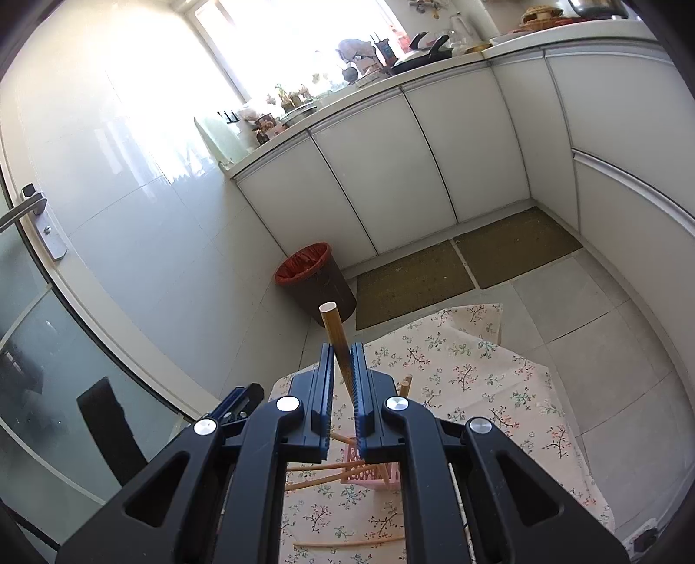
Camera distance of pixel (397, 295), in cm? Roughly is fine.
111
Camera distance of pixel (289, 338), in cm? Roughly is fine.
108
Camera distance of pixel (342, 155), in cm? Roughly is fine.
98
Camera distance of pixel (296, 322), in cm? Roughly is fine.
117
Camera distance of pixel (206, 434), in cm? Roughly is fine.
6
